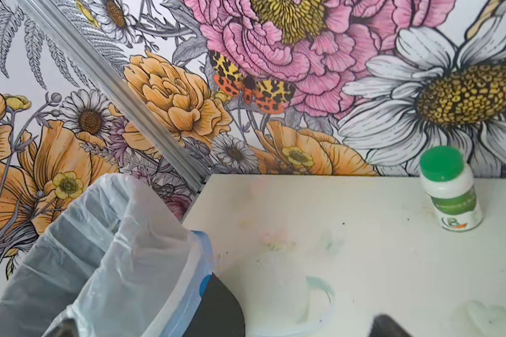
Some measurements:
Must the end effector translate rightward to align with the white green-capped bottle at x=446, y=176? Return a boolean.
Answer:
True
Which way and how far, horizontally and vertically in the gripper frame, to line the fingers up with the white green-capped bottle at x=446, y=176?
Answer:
23.9 centimetres to the right; 8.4 centimetres down.
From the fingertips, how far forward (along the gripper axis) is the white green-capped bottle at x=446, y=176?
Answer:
Approx. 23.1 centimetres.
